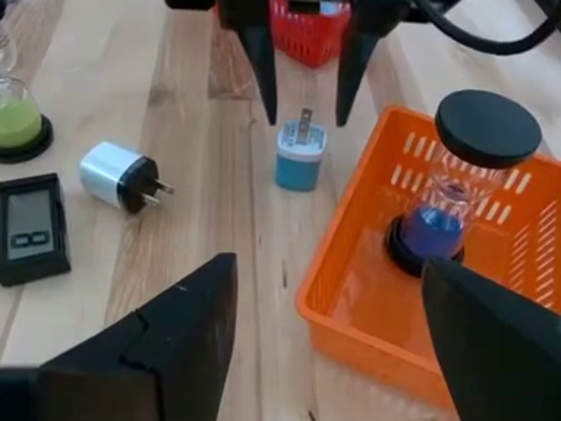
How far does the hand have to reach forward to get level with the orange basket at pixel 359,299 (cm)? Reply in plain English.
Only counting the approach direction, the orange basket at pixel 359,299 is forward of the fingertip plane by 12.9cm.
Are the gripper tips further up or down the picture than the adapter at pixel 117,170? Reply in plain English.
In the picture, the gripper tips appear further down.
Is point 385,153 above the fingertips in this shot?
Yes.
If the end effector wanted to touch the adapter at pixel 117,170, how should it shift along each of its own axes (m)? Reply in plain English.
The fingertips will meet the adapter at pixel 117,170 after a gripper-frame move of 0.105m left, 0.026m down and 0.160m forward.
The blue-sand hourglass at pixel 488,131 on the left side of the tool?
no
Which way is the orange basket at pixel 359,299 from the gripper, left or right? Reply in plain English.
The lateral correction needed for the orange basket at pixel 359,299 is to the right.
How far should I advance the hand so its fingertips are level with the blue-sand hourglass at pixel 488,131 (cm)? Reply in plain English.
Moving straight along its axis, the tool tip reaches the level of the blue-sand hourglass at pixel 488,131 after 10.9cm.
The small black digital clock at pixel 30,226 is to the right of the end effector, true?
no
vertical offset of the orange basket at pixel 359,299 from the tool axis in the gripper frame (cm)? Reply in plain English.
In the tool frame, the vertical correction needed to align with the orange basket at pixel 359,299 is 9.0cm down.
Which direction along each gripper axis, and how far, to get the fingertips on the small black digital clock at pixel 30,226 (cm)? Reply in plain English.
The fingertips will meet the small black digital clock at pixel 30,226 after a gripper-frame move of 15.0cm left, 5.2cm down and 14.0cm forward.
